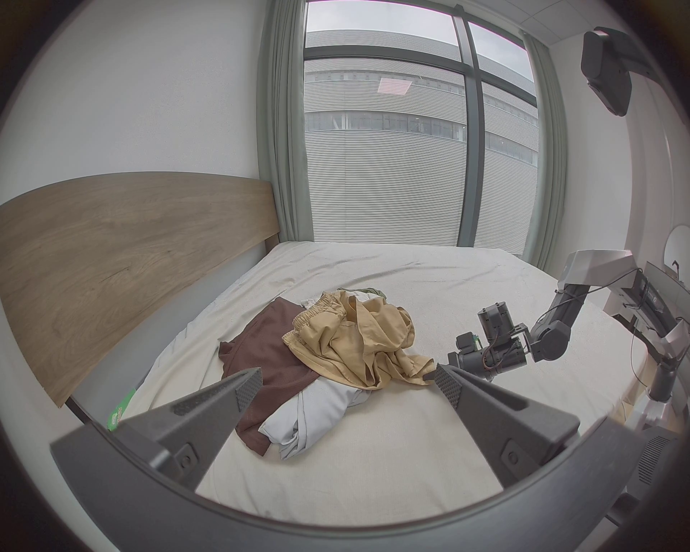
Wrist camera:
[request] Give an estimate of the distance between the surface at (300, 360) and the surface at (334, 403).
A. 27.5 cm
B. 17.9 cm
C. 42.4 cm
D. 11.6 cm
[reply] D
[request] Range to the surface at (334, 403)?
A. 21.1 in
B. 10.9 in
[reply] B
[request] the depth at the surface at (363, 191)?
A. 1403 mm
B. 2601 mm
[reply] A
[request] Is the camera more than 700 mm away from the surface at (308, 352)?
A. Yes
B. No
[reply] B
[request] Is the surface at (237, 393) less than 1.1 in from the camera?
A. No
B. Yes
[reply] A
